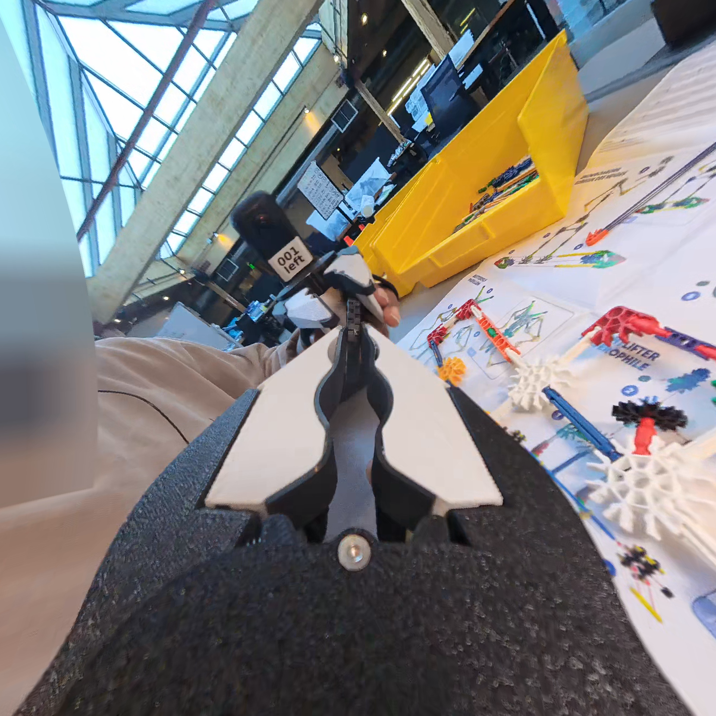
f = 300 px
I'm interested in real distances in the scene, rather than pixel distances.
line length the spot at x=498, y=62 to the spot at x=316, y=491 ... 4.686 metres.
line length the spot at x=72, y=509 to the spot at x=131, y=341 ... 0.213 metres.
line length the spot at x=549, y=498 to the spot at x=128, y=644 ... 0.077 metres.
